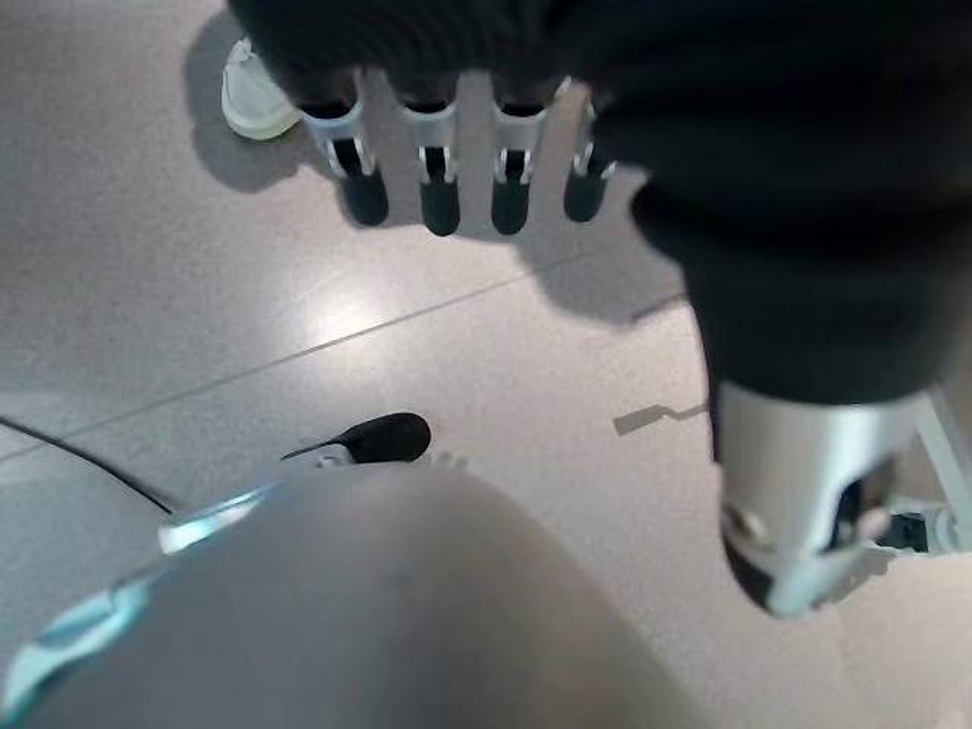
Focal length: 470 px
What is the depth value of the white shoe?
Around 56.0 cm
